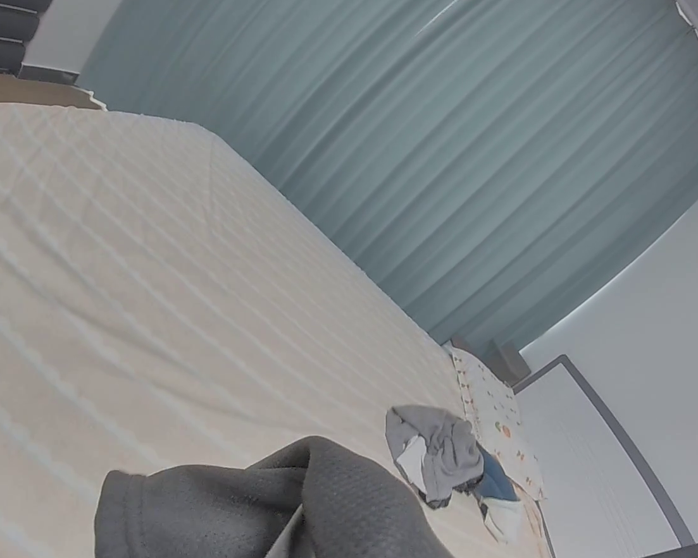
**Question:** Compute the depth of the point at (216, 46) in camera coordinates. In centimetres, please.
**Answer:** Along the camera's viewing axis, the point at (216, 46) is 156.4 centimetres out.

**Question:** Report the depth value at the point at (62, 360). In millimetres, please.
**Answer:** From where the picture was taken, the point at (62, 360) is about 293 millimetres away.

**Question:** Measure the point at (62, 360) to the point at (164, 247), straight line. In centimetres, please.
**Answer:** The segment joining the point at (62, 360) and the point at (164, 247) has a length of 33.1 centimetres.

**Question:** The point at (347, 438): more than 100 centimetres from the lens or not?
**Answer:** No

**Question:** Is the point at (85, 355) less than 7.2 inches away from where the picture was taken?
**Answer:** No

